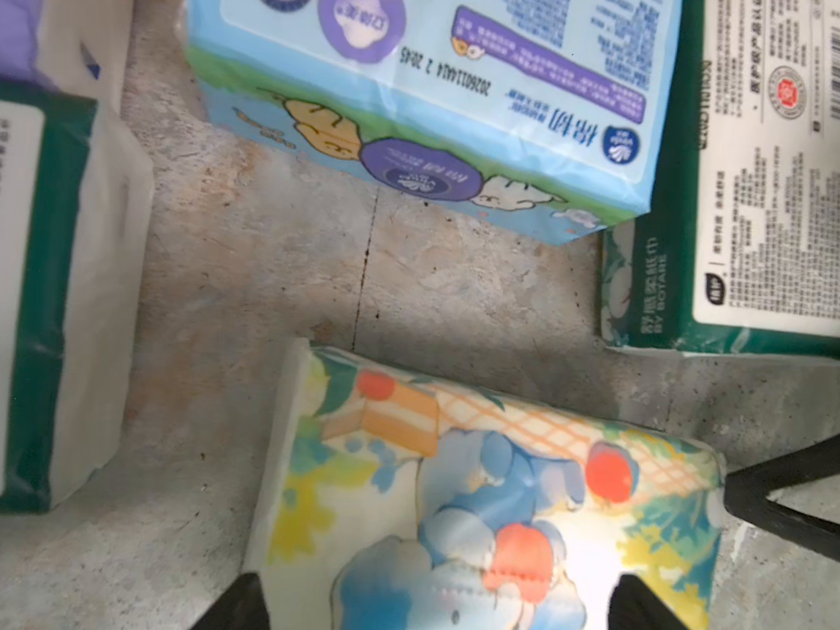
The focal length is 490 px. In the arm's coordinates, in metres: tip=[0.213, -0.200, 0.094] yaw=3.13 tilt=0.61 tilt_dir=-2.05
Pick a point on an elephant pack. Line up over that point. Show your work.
Elephant pack: pixel (474, 547)
Going straight down, the gripper lands at: (398, 526)
Offset right in the picture ≈ 0.020 m
Offset up in the picture ≈ -0.007 m
Picture right, in the arm's axes = (cos(yaw), sin(yaw)) = (cos(3.13), sin(3.13)) = (-1.000, 0.012)
Picture up, in the arm's axes = (-sin(yaw), cos(yaw)) = (-0.012, -1.000)
Move = offset right × picture right + offset up × picture up = 0.020 × (-1.000, 0.012) + (-0.007) × (-0.012, -1.000) = (-0.020, 0.007) m
Goal = tip + move = (0.213, -0.200) + (-0.020, 0.007) = (0.193, -0.193) m
Length of the move = √((-0.020)² + 0.007²) = 0.021 m
Already lined up (within 0.02 m)? 0.021 ≥ 0.02, so no
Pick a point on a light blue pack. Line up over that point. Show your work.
Light blue pack: pixel (429, 37)
Going straight down, the gripper lands at: (398, 526)
Offset right in the picture ≈ 0.007 m
Offset up in the picture ≈ 0.121 m
Picture right, in the arm's axes = (cos(yaw), sin(yaw)) = (cos(3.13), sin(3.13)) = (-1.000, 0.012)
Picture up, in the arm's axes = (-sin(yaw), cos(yaw)) = (-0.012, -1.000)
Move = offset right × picture right + offset up × picture up = 0.007 × (-1.000, 0.012) + 0.121 × (-0.012, -1.000) = (-0.008, -0.121) m
Goal = tip + move = (0.213, -0.200) + (-0.008, -0.121) = (0.205, -0.321) m
Length of the move = √((-0.008)² + (-0.121)²) = 0.121 m
Already lined up (within 0.02 m)? 0.121 ≥ 0.02, so no
